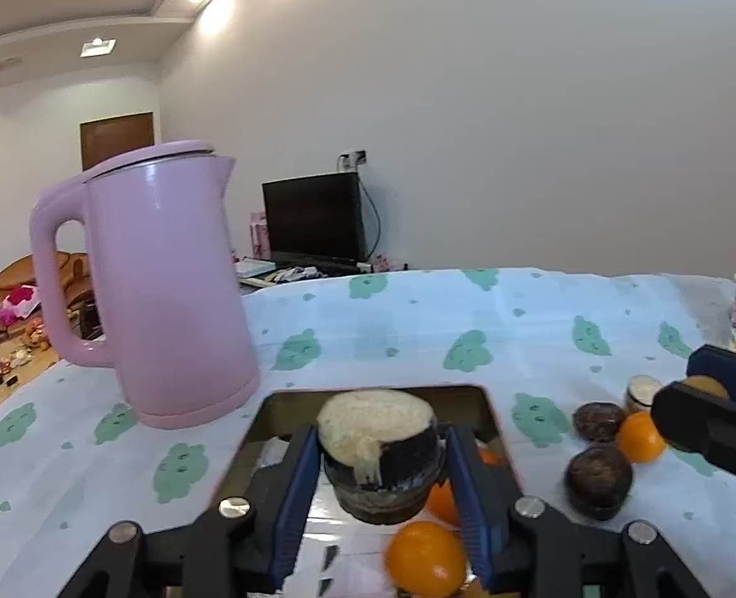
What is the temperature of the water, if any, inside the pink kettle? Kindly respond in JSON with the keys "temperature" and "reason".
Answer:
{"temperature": null, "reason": "The photo cannot show the temperature of anything inside the kettle."}
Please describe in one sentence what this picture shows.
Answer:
A gripper holds a dark, round item with a pale top over a tray containing orange fruit, on a table with a patterned cloth and a pink kettle, with a black screen in the background.
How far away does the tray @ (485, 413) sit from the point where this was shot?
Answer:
22.5 centimetres
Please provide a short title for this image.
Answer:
Gripper at Work Above a Tray
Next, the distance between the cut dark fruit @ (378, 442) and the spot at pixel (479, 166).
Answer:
153.5 centimetres
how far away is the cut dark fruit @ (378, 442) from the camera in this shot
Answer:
10.1 centimetres
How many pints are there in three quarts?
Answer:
Six pints
